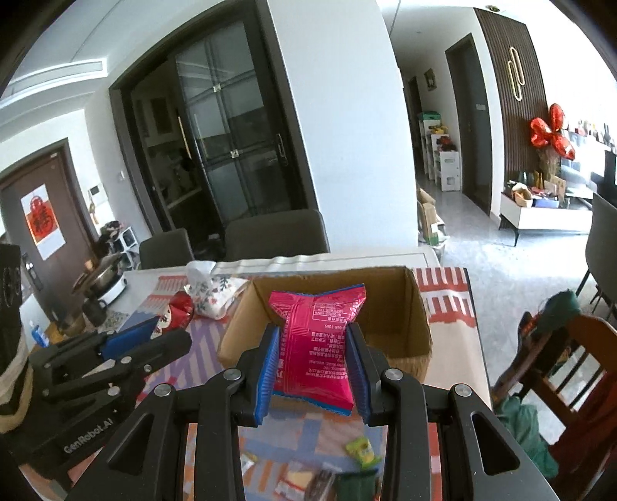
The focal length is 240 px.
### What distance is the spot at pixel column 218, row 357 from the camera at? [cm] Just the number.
23.7

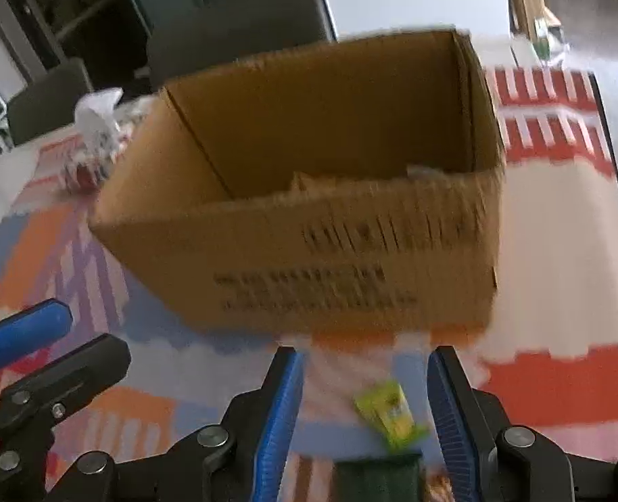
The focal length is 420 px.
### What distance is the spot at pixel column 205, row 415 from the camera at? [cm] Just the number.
29.1

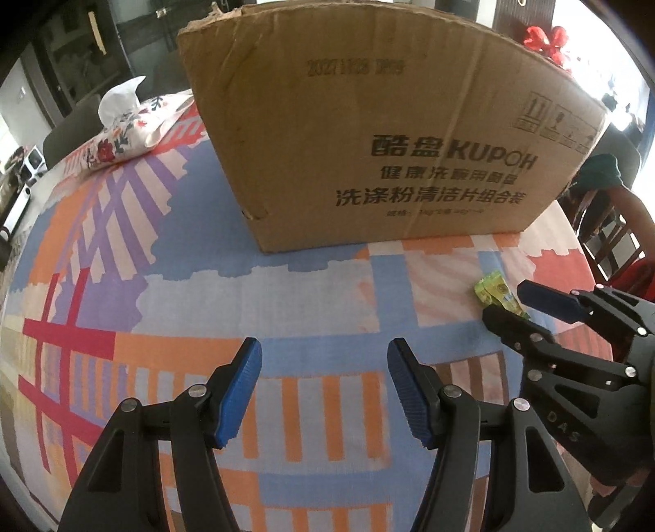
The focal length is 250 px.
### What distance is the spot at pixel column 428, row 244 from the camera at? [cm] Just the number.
17.3

